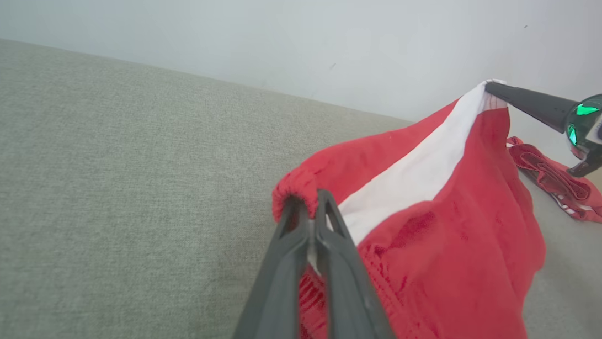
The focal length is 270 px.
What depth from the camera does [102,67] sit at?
0.827 feet

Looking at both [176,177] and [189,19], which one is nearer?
[176,177]

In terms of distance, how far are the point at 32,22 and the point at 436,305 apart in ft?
1.932

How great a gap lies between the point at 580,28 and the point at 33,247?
3.238 ft

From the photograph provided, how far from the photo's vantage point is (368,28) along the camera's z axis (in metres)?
0.494

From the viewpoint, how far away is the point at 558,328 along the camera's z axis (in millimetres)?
198

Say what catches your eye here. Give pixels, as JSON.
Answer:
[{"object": "garment", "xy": [444, 238]}]

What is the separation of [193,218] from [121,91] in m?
0.149

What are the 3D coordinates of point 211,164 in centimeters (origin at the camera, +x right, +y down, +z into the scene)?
(-6.5, -0.3, 19.4)

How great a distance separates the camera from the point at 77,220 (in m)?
0.134

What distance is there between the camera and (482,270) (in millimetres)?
191

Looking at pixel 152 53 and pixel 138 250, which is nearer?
pixel 138 250

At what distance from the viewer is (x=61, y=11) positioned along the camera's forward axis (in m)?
0.369

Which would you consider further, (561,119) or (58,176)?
(561,119)

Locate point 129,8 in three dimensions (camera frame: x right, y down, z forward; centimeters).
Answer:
(-24.7, -23.3, 39.0)

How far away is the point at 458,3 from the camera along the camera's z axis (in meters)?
0.502

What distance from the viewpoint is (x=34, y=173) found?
145 millimetres

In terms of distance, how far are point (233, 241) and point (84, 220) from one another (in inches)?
3.08
